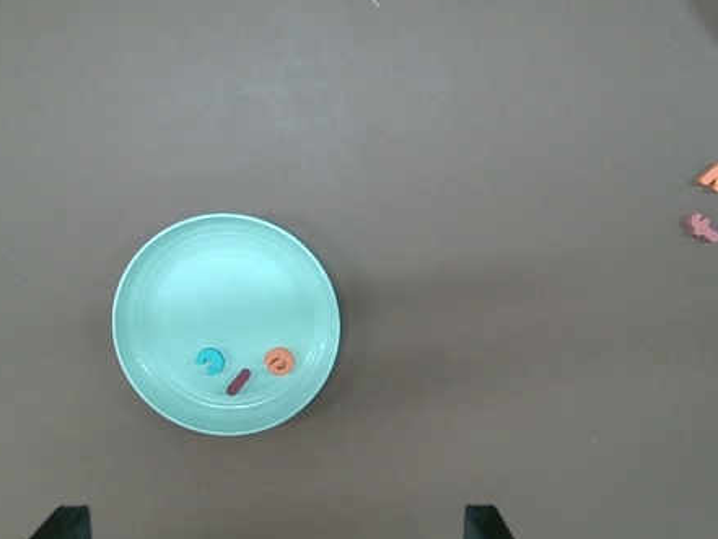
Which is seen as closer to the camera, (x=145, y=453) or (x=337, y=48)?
(x=337, y=48)

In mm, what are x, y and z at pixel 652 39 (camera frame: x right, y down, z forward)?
(252, -198, 561)

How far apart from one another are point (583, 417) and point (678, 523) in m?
0.150

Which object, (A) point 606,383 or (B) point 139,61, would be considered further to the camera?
(A) point 606,383

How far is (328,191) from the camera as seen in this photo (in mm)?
557

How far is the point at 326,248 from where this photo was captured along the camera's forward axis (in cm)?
56.4

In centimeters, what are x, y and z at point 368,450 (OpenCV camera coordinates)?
(0.9, 17.1, 59.3)

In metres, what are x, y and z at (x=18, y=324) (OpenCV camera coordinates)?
(-0.309, 0.050, 0.552)

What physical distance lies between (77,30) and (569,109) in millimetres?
428

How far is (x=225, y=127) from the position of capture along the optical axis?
54.3 cm

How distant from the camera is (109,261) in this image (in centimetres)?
55.0

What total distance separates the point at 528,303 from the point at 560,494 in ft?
0.630

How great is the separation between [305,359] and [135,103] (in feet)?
0.879

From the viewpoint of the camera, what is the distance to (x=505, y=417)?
0.599 m

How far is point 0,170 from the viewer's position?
0.532m

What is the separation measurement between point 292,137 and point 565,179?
24.5 centimetres

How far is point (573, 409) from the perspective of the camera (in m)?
0.603

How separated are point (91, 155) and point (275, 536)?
15.49 inches

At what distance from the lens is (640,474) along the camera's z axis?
0.618 meters

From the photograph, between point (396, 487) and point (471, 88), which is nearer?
point (471, 88)

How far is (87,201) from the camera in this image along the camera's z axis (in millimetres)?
541
